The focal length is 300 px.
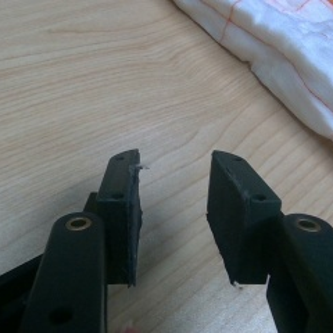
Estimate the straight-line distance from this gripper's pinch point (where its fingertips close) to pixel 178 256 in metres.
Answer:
0.028

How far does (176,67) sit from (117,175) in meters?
0.112

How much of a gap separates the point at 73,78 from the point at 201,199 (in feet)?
0.294

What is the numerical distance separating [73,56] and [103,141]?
58 mm

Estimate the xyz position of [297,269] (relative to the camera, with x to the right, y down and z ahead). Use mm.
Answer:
(26, 21, 62)

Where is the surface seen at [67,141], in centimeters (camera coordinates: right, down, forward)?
(-4.5, -1.1, 13.3)

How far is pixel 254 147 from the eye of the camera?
0.159 metres

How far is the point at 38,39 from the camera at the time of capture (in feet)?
0.531

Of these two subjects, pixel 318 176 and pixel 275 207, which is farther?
pixel 318 176

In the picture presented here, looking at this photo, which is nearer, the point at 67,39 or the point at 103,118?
the point at 103,118

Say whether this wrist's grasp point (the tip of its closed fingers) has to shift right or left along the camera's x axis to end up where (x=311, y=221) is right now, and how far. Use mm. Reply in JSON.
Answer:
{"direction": "right", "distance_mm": 32}

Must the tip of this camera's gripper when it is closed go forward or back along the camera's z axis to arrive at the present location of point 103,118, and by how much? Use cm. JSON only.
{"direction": "forward", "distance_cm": 3.1}

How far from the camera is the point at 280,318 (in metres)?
0.071

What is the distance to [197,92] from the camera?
0.170 m

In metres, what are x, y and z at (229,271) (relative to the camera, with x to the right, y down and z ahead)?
(0.018, 0.029, 0.085)

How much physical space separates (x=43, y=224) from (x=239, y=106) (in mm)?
120

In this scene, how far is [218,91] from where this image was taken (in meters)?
0.175

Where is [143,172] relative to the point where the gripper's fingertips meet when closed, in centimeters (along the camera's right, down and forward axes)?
(-1.3, -0.5, 2.1)

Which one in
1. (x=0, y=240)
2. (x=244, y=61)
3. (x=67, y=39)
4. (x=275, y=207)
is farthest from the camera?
(x=244, y=61)

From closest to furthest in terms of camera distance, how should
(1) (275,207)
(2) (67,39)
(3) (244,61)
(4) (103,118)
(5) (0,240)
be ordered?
(1) (275,207)
(5) (0,240)
(4) (103,118)
(2) (67,39)
(3) (244,61)

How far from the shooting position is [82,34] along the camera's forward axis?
0.173 metres

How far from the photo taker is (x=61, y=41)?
0.165 metres

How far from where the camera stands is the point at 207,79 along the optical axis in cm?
17.8

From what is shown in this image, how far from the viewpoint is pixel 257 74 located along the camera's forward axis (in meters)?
0.189

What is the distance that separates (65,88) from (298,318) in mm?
135

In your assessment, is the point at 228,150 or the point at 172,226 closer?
the point at 172,226

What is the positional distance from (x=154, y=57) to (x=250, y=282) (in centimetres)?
13.7
